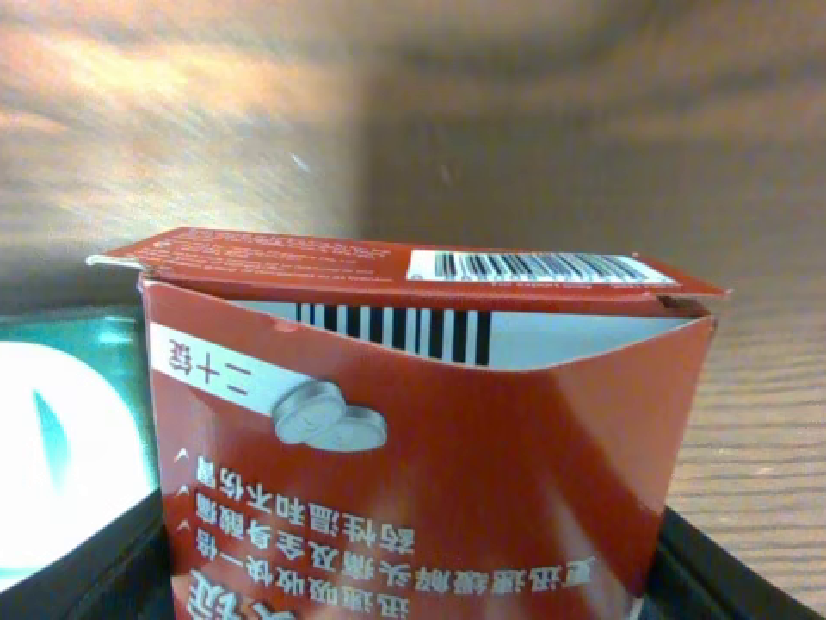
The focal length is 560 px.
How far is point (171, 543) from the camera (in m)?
0.072
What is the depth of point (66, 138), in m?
0.143
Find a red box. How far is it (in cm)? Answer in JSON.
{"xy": [420, 396], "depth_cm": 6.0}
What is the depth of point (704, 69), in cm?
14.0
